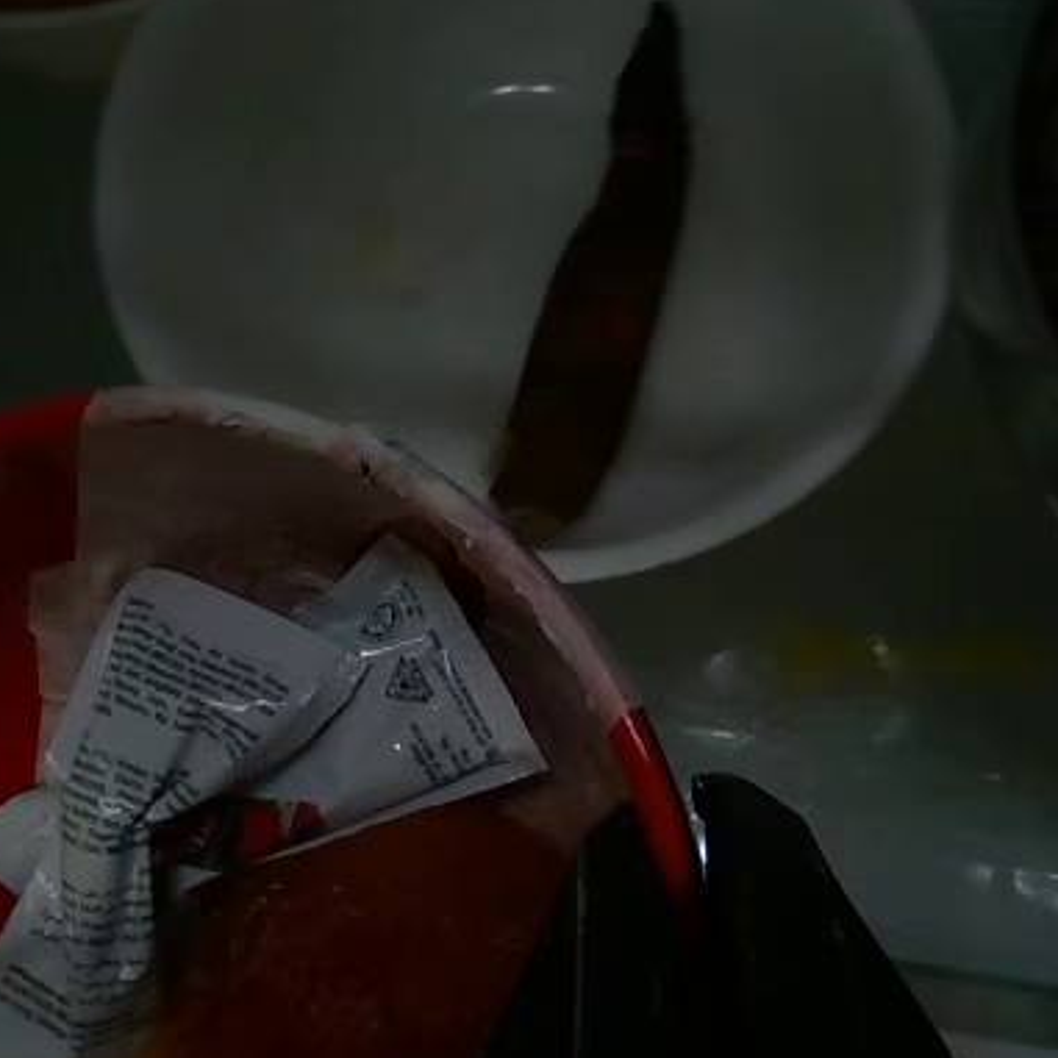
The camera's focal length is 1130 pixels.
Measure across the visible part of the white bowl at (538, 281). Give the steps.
Actual size ~ 15.2 cm
Endpoints: (106, 281), (945, 281)
Apparent size = 945 - 106 = 839 px
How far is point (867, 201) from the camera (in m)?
0.218
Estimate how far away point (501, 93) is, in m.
0.248
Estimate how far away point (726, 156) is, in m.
0.240
